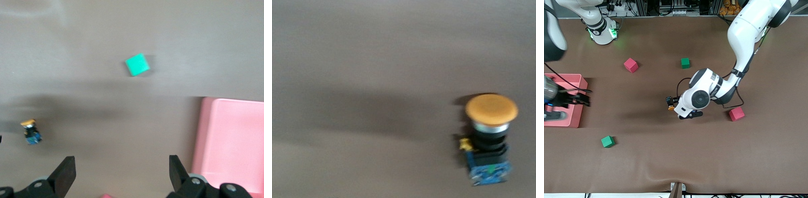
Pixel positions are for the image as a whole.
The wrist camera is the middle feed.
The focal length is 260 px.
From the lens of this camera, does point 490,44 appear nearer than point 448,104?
Yes

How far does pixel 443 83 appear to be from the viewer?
8.29 inches

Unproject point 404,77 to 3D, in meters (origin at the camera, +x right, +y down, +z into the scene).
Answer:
(0.001, -0.017, 0.207)

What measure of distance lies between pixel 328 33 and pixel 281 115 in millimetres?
79

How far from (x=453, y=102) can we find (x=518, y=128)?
7.1 cm

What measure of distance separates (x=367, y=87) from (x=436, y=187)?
0.129 meters

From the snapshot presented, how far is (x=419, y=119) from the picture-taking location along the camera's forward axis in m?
0.225

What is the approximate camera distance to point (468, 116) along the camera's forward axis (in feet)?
0.740

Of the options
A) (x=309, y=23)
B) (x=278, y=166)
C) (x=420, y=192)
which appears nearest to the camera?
(x=309, y=23)

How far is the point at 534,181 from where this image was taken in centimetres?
26.4

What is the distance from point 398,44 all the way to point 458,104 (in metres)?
0.071

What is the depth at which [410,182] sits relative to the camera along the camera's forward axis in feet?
0.842

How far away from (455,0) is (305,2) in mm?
100

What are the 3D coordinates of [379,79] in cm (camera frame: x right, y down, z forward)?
(-1.8, -1.5, 20.8)

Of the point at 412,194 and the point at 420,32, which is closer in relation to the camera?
the point at 420,32

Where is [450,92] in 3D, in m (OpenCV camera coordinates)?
(0.039, -0.006, 0.214)

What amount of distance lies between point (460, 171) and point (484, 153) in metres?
0.051

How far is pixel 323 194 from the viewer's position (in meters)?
0.260

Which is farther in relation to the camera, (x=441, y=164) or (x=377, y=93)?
(x=441, y=164)

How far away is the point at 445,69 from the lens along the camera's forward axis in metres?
0.205

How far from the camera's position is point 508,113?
19.2cm

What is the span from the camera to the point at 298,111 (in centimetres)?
21.8

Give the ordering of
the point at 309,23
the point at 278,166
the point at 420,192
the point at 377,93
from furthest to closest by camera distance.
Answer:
the point at 420,192, the point at 278,166, the point at 377,93, the point at 309,23
